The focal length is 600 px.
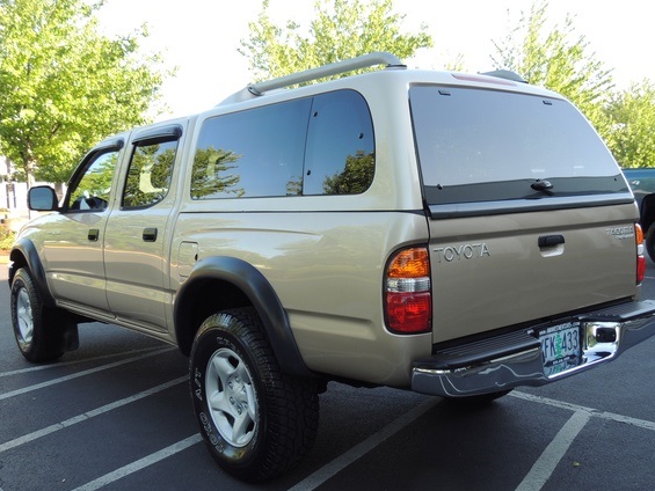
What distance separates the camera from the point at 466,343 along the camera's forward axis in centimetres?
253

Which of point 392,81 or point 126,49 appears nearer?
point 392,81

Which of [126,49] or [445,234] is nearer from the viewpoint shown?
[445,234]

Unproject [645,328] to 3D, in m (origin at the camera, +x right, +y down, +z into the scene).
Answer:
(1.65, 0.43, 3.08)

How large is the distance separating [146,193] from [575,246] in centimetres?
268

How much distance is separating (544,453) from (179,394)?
103 inches

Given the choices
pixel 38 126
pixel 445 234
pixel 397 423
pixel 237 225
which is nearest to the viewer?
pixel 445 234

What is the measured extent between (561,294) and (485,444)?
3.58 ft

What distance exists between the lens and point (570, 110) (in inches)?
138

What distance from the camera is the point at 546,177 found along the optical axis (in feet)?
9.88

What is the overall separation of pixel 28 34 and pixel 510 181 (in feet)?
46.6

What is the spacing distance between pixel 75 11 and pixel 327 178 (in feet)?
49.0

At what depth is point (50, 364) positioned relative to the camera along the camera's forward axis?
5.44m

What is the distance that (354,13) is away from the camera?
18.8 metres

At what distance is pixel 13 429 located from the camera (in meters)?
3.93

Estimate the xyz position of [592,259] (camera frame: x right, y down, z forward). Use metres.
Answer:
(1.35, 0.07, 3.02)

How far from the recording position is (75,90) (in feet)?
48.1

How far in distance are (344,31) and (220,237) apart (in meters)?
17.0

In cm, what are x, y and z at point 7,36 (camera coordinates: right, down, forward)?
(-721, -471, 1380)

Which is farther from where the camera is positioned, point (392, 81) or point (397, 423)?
point (397, 423)

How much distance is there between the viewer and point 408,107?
2.58 meters

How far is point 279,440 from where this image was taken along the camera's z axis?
2805mm

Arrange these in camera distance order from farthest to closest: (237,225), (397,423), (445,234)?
(397,423), (237,225), (445,234)
